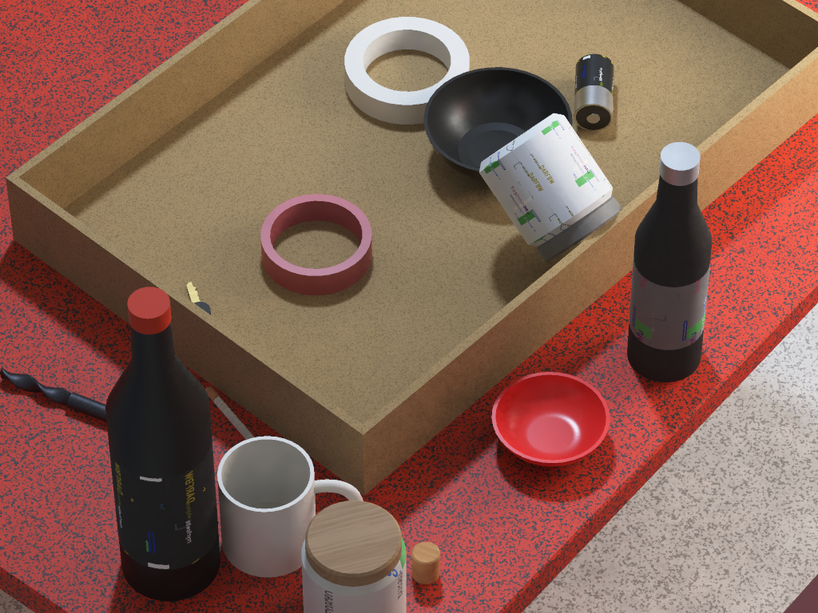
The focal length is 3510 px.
| the bowl at [487, 114] depth value (m) | 2.99 |
| the battery at [593, 92] z distance from camera (m) | 2.98 |
| the bottle at [670, 274] z-depth (m) | 2.71 |
| 3D dist pixel [660, 45] to the bottle at [670, 274] (m) | 0.40 |
| the cylinder at [426, 563] depth value (m) | 2.66 |
| depth to pixel [520, 300] (m) | 2.77 |
